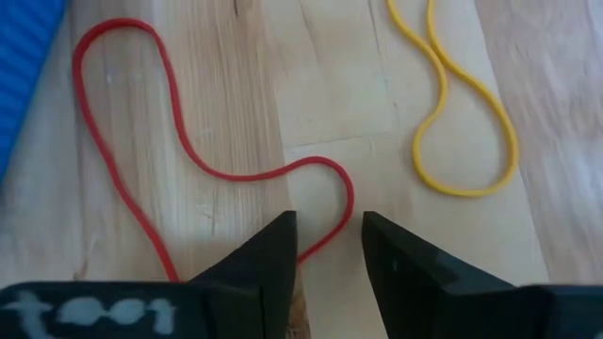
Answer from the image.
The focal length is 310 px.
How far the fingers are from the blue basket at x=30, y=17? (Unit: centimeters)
approx. 12.8 centimeters
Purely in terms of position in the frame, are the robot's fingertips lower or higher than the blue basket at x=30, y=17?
lower
